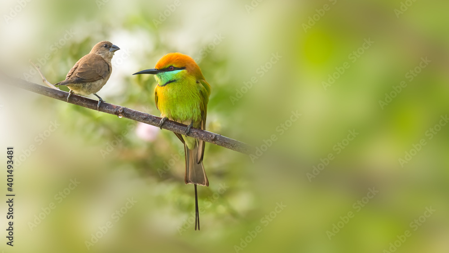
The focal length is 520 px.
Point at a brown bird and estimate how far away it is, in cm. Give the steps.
Location: (91, 71)
Edges: (67, 101), (112, 44)
Apparent span = √((112 − 67)² + (101 − 44)²) = 73 px
Physical span ≈ 6.9 cm
Depth = focal length × physical span ÷ apparent span = 520 × 6.9 ÷ 73 = 49.2 cm
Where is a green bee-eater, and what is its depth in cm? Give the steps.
Location: (184, 109)
Edges: (173, 52), (199, 229)
Apparent span = √((199 − 173)² + (229 − 52)²) = 179 px
Physical span ≈ 18.5 cm
Depth = focal length × physical span ÷ apparent span = 520 × 18.5 ÷ 179 = 53.7 cm
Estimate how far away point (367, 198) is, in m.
0.225
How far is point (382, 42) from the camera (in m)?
0.226
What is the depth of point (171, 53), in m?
0.512
